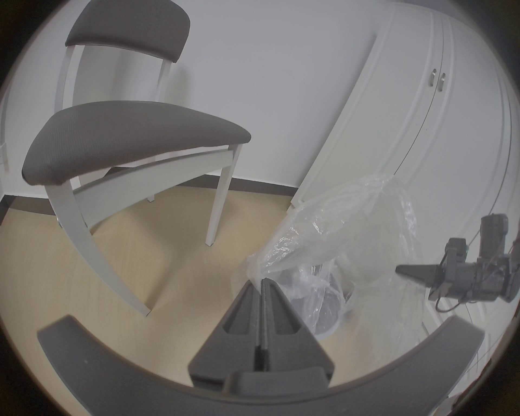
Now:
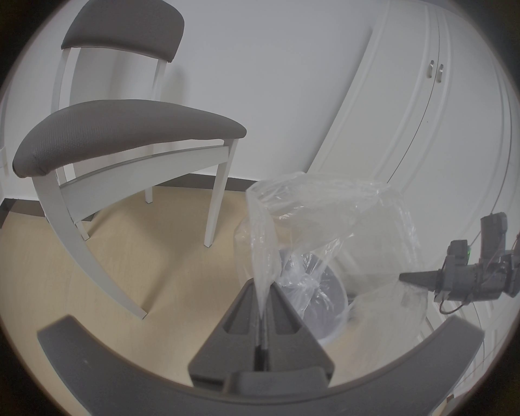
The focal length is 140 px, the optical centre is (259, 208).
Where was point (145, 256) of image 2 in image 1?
[148, 254]
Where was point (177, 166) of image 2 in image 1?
[185, 171]
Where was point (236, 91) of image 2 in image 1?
[239, 92]
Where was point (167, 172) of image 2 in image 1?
[176, 177]
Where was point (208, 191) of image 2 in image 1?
[211, 191]
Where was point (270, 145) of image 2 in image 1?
[272, 146]
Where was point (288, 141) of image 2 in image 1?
[290, 142]
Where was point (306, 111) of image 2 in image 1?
[309, 114]
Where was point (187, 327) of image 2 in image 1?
[189, 323]
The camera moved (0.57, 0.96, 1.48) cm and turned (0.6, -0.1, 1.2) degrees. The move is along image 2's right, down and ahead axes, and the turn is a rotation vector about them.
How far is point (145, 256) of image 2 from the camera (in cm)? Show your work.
In image 1: (148, 254)
Lens distortion: too large to triangulate
Estimated depth ~ 37.9 cm
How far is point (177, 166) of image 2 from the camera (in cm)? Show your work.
In image 1: (185, 171)
Lens distortion: too large to triangulate
Estimated depth ~ 18.5 cm
